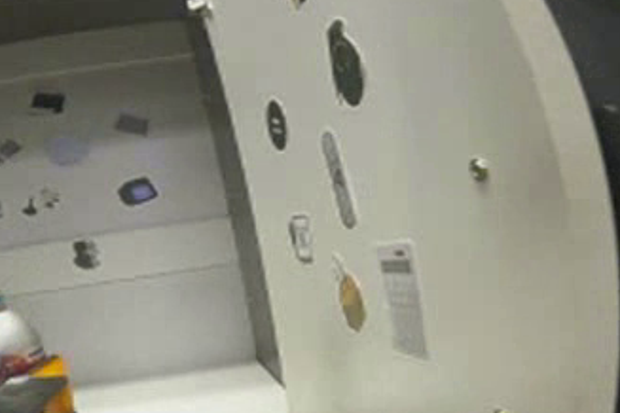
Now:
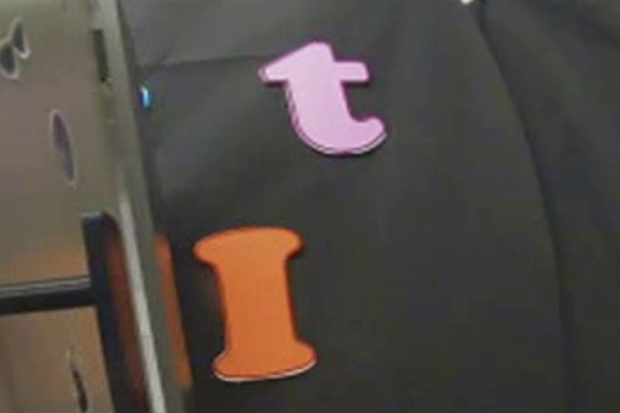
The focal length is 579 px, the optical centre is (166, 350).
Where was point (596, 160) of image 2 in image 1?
[604, 116]
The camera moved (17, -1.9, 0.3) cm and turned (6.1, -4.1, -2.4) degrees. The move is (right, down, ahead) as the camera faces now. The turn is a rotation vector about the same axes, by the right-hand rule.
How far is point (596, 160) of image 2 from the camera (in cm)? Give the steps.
Match in image 1: (604, 116)
Lens distortion: too large to triangulate
Depth: about 76.6 cm
